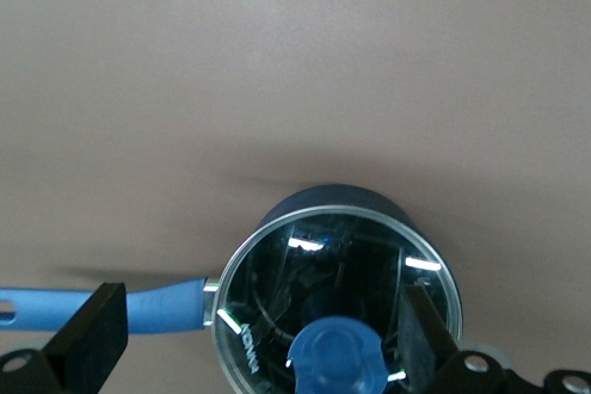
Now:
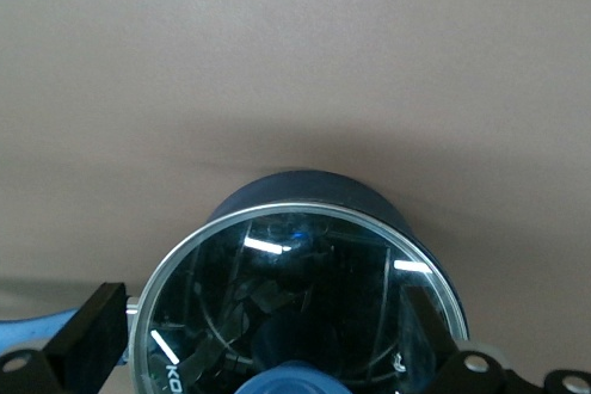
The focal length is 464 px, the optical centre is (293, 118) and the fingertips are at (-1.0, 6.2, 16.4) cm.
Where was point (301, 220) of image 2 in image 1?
[339, 219]
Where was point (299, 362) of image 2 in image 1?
[340, 315]
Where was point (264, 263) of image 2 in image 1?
[309, 252]
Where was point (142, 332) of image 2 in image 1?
[221, 303]
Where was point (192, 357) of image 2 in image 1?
[254, 327]
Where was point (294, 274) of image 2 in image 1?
[329, 259]
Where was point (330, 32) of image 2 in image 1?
[356, 79]
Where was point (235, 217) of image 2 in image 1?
[289, 217]
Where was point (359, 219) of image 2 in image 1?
[384, 219]
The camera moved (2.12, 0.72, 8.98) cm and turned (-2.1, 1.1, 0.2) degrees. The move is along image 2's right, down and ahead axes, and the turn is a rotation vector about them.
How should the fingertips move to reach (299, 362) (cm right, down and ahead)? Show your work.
In image 1: (340, 315)
Lens distortion: small
With the camera's turn undone = (340, 315) rotated by (2.1, -1.1, -0.2) degrees = (331, 295)
Parallax in y = 295 - 362 = -67 px
Pixels from centre = 295 - 118 = 177 px
Depth = (focal length · move down - pixels from centre · move ahead) / parallax = (464 · 0.72 - 177 · 8.98) / (-67) = (334.08 - 1589.46) / (-67) = -1255.38 / (-67) = 18.7 cm
Right of the camera = (x - centre x) · depth / focal length = (299 - 293) · 18.7 / 464 = 0.2 cm
Down from the camera = (y - centre y) · depth / focal length = (362 - 118) · 18.7 / 464 = 9.8 cm
From the fingertips = (right, down, depth) - fingertips = (0.2, 9.8, 18.7) - (-1.0, 6.2, 16.4) = (1.2, 3.6, 2.3) cm
Between the fingers? no
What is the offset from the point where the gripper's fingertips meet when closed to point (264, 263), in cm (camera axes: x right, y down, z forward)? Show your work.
In image 1: (309, 252)
Lens distortion: small
With the camera's turn undone = (309, 252) rotated by (2.1, -1.1, -0.2) degrees = (300, 234)
Parallax in x = 300 - 264 = 36 px
Pixels from centre = 300 - 293 = 7 px
Depth = (focal length · move right - pixels from centre · move ahead) / parallax = (464 · 2.12 - 7 · 8.98) / 36 = (983.68 - 62.86) / 36 = 920.82 / 36 = 25.6 cm
Right of the camera = (x - centre x) · depth / focal length = (264 - 293) · 25.6 / 464 = -1.6 cm
Down from the camera = (y - centre y) · depth / focal length = (263 - 118) · 25.6 / 464 = 8.0 cm
From the fingertips = (right, down, depth) - fingertips = (-1.6, 8.0, 25.6) - (-1.0, 6.2, 16.4) = (-0.6, 1.8, 9.2) cm
Between the fingers? no
